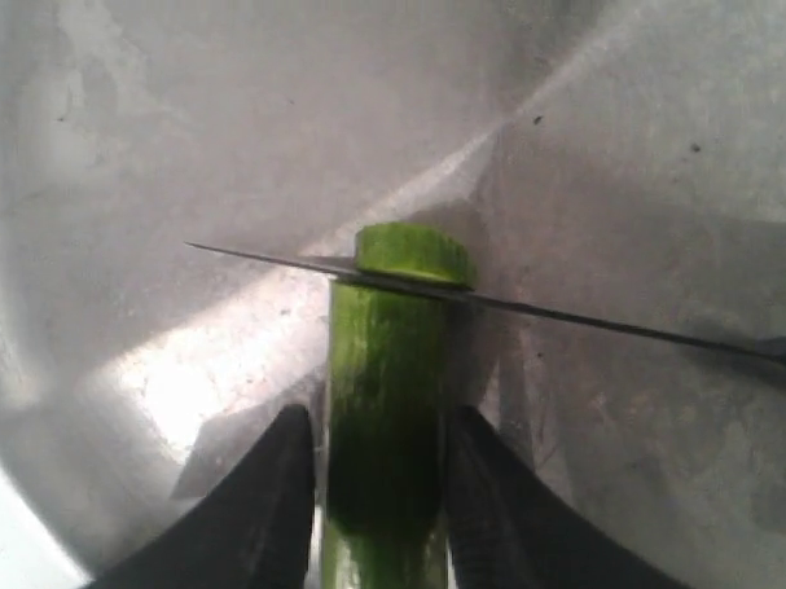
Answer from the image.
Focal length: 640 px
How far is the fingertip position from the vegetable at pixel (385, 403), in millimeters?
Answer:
15
